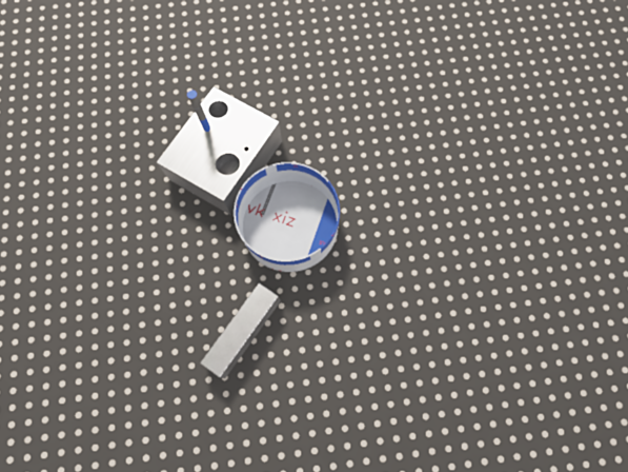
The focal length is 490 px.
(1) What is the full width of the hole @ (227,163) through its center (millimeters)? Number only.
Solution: 26
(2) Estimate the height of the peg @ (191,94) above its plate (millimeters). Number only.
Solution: 59
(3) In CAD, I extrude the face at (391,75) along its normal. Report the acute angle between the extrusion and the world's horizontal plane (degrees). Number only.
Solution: 90
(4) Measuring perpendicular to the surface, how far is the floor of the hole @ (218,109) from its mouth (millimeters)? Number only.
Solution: 18
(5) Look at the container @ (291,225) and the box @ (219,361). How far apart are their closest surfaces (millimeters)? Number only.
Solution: 22
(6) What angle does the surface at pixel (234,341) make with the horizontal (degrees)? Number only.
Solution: 0
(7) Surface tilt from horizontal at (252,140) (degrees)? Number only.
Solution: 1
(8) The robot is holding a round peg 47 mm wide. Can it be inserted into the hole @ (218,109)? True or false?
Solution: False
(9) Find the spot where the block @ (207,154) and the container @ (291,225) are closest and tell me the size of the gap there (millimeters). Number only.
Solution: 9
